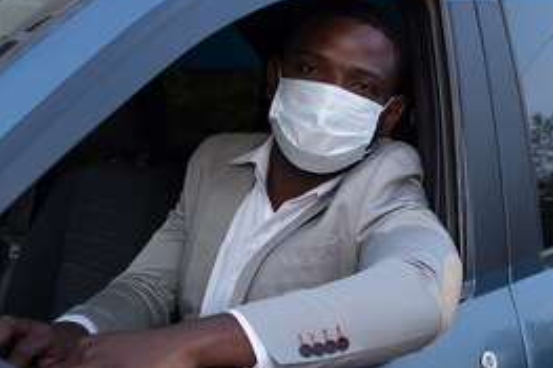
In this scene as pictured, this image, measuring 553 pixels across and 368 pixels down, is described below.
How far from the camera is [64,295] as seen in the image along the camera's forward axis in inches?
96.1

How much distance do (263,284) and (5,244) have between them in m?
0.77

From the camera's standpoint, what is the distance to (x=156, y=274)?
7.30 ft

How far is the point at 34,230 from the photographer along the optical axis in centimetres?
249

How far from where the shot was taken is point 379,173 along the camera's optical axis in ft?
6.52

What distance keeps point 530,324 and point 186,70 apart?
4.06 feet

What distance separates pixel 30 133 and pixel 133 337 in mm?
328

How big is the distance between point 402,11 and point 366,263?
52 centimetres

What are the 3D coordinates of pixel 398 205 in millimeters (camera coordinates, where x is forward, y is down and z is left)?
(1930, 38, -220)

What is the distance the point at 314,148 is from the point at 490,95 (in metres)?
0.34

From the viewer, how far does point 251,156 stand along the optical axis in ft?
7.11

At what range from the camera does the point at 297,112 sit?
2062mm

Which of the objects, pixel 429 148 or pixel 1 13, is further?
pixel 429 148

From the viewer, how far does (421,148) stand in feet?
6.85

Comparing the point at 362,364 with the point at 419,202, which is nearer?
the point at 362,364

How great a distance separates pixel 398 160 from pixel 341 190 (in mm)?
122

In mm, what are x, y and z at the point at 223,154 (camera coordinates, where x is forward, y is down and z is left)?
(2281, -61, 110)

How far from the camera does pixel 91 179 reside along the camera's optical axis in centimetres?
256

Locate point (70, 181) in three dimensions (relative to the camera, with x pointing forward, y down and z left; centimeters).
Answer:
(255, 0, 48)

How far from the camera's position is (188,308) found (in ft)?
6.94

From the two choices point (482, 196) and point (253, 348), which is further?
point (482, 196)
